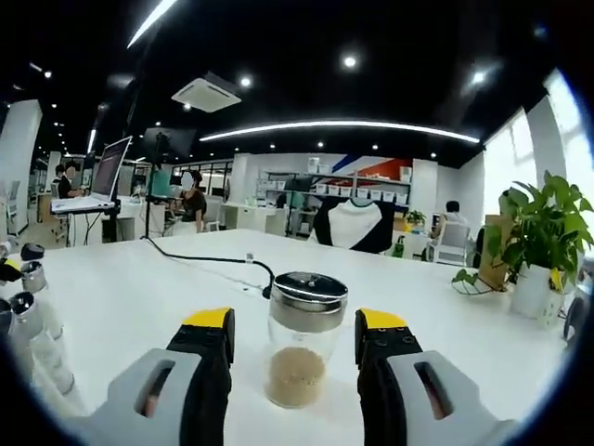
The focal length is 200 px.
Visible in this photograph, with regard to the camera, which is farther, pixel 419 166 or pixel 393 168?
pixel 393 168

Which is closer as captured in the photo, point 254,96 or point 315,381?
point 315,381

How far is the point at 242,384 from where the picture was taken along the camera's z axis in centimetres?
13.7

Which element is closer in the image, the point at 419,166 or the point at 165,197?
the point at 165,197

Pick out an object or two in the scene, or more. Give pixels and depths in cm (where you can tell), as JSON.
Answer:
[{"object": "seasoning bottle", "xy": [299, 339], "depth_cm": 11.0}, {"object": "black cable", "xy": [209, 259]}, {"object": "potted plant", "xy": [538, 242]}]

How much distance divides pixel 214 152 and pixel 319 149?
303.3 centimetres

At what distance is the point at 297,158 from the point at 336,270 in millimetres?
5150

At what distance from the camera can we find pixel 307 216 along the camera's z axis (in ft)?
16.81

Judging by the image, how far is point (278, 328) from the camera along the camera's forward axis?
0.12 metres

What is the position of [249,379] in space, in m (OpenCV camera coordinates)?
(-0.046, 0.156, 0.145)

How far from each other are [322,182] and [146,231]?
14.285 ft

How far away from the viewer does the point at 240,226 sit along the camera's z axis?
336.9cm

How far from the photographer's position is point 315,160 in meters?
5.06

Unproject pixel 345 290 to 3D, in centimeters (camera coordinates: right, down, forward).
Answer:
(3.4, 4.6, 12.5)

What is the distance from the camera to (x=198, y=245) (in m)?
0.60

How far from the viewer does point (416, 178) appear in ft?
13.21

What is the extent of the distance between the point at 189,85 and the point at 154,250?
109.61 inches

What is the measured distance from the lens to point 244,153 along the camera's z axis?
17.568ft
